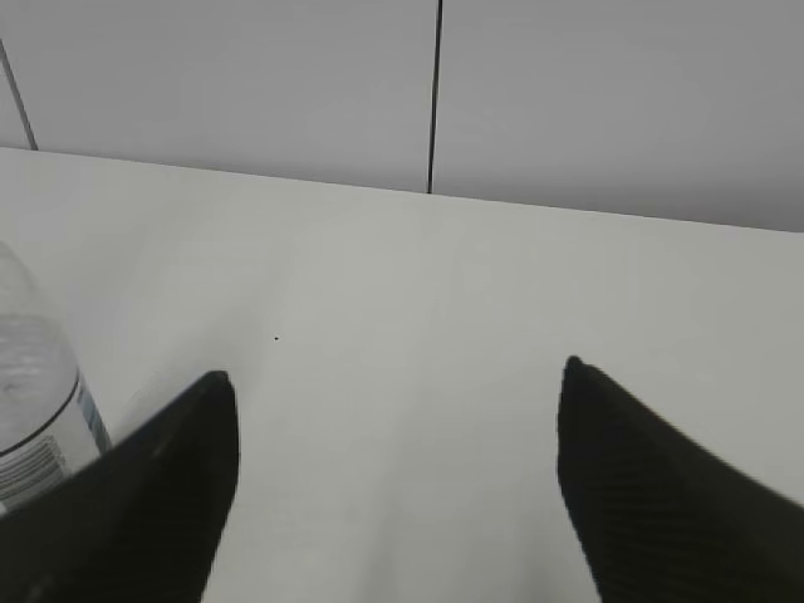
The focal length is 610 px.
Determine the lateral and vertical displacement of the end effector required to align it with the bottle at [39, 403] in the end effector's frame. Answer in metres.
Left by 0.119 m, then down by 0.051 m
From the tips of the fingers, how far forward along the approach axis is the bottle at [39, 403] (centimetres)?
7.6 cm
